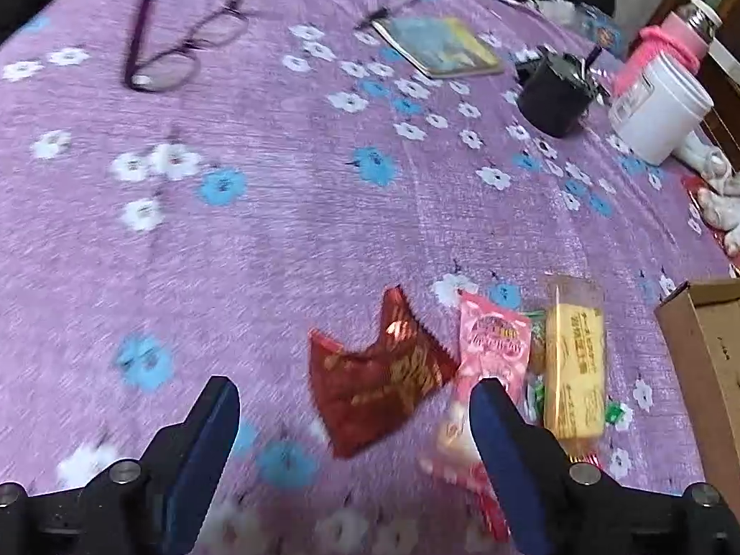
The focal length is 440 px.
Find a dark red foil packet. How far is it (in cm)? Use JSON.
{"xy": [366, 393], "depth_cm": 15.9}
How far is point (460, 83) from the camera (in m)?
0.34
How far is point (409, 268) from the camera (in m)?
0.22
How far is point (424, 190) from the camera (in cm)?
25.4
